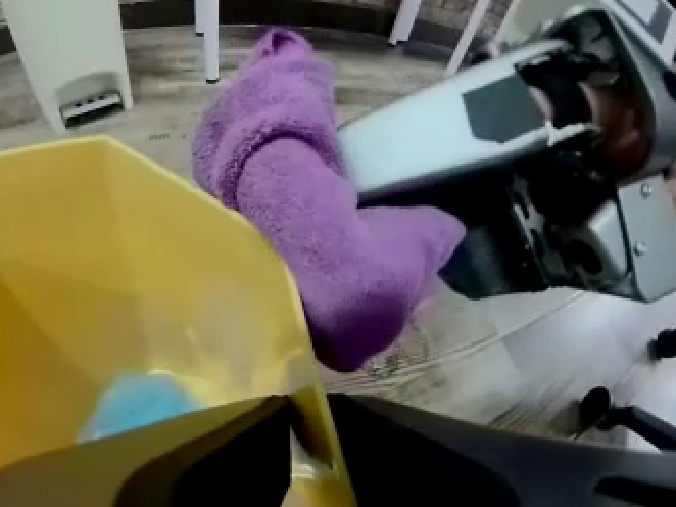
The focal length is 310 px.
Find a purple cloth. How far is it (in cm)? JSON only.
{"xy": [266, 140], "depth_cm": 7.4}
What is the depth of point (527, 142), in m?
0.077
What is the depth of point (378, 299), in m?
0.080
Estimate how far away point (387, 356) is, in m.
0.381
